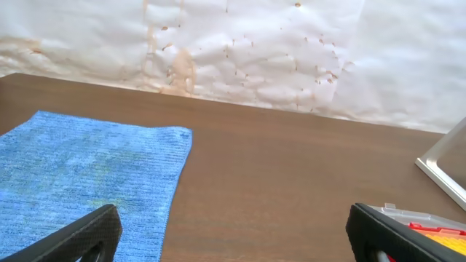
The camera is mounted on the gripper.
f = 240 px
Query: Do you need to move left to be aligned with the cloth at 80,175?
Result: Yes
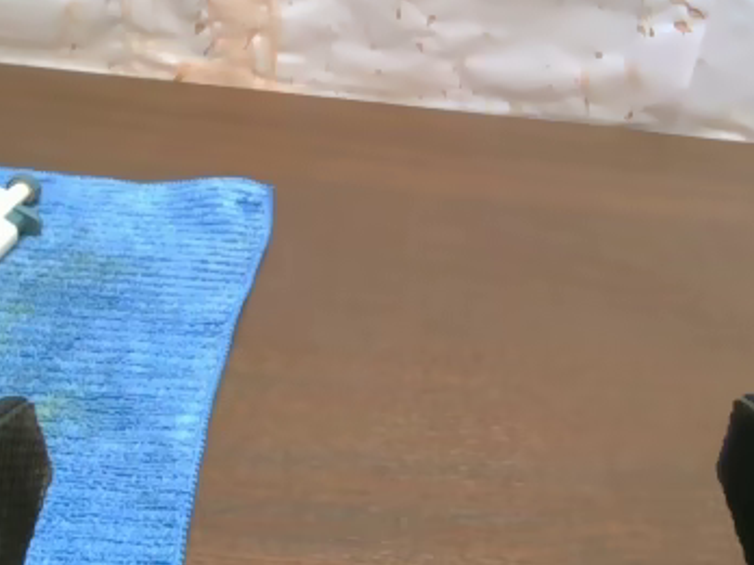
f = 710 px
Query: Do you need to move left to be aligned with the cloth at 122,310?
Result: Yes
